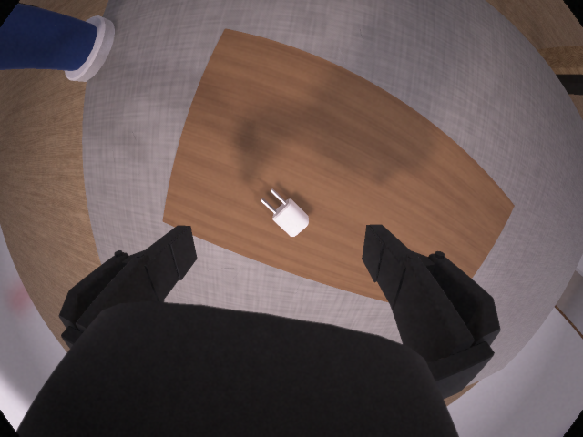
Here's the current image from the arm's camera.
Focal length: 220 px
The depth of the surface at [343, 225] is 0.217 m.
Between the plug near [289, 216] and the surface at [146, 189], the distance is 0.165 m.
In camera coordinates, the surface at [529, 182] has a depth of 0.189 m.
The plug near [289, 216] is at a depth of 0.189 m.
